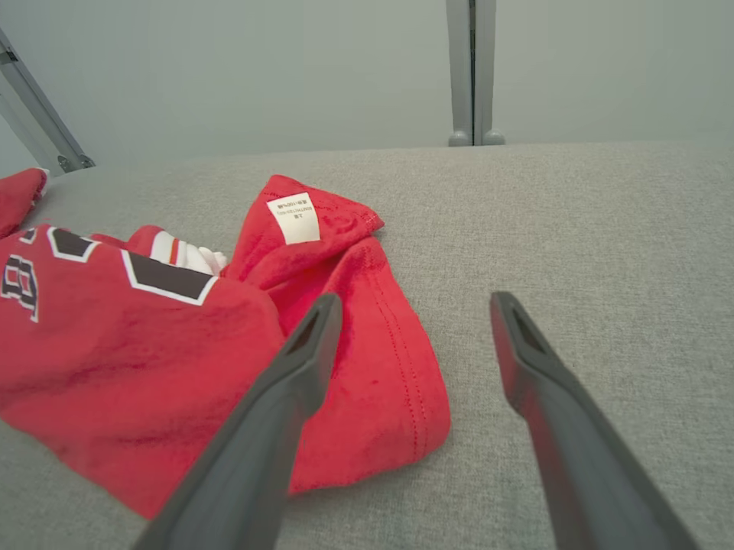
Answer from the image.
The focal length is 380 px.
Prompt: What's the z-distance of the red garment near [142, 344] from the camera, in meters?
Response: Roughly 0.180 m from the viewpoint.

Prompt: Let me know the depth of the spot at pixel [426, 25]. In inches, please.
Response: Maybe 24.2 in.

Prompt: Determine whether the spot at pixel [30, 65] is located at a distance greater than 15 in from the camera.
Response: Yep

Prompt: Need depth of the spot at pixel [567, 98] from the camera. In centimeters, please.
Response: I'd say 61.7 cm.

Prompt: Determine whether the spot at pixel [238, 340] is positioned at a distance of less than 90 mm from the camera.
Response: Nope

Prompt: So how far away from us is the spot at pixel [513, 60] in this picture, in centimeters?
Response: Somewhere near 60.5 cm.

